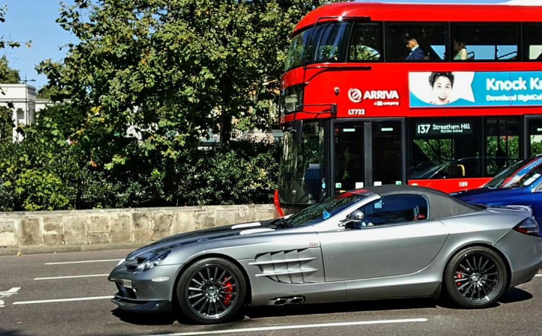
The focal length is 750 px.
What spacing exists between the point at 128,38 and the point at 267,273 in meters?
10.4

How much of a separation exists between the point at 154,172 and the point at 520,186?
812 centimetres

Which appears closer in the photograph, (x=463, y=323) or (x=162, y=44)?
(x=463, y=323)

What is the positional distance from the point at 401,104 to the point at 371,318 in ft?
22.4

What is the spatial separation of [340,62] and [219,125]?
20.3 feet

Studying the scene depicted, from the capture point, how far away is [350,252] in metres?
7.61

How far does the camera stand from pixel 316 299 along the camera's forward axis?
7601 mm

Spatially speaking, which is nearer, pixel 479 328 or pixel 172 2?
pixel 479 328

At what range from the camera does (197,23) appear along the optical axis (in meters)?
17.8

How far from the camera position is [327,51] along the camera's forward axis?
13.6 m

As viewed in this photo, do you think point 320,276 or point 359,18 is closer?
point 320,276

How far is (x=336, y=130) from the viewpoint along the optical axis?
1365 centimetres

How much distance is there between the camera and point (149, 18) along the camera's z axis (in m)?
17.7

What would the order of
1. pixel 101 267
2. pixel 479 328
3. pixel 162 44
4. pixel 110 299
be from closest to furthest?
pixel 479 328, pixel 110 299, pixel 101 267, pixel 162 44

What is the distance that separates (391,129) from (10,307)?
305 inches

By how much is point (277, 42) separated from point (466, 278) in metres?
11.8

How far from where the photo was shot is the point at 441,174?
1417 cm

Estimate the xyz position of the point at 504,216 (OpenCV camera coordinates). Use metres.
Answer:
(2.53, 0.52, 8.23)

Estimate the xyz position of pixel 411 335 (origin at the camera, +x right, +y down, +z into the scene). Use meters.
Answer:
(1.27, 1.52, 6.89)

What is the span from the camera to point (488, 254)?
7.97m

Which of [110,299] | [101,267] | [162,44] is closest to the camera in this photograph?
[110,299]

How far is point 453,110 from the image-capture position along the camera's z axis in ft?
45.8

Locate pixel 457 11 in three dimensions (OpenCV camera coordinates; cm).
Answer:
(351, -294, 1412)
